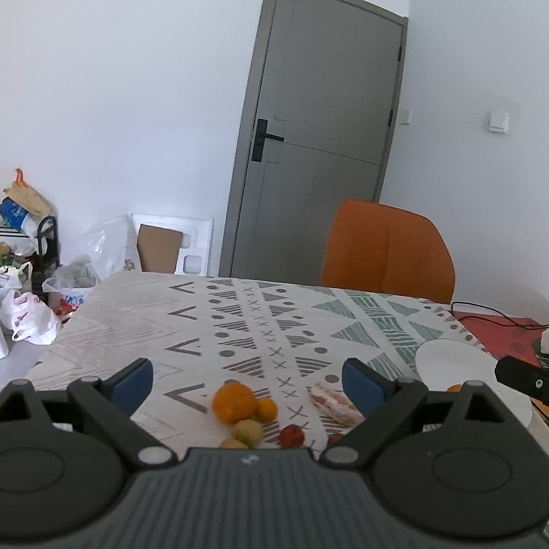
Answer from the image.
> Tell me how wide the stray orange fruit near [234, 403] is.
42 millimetres
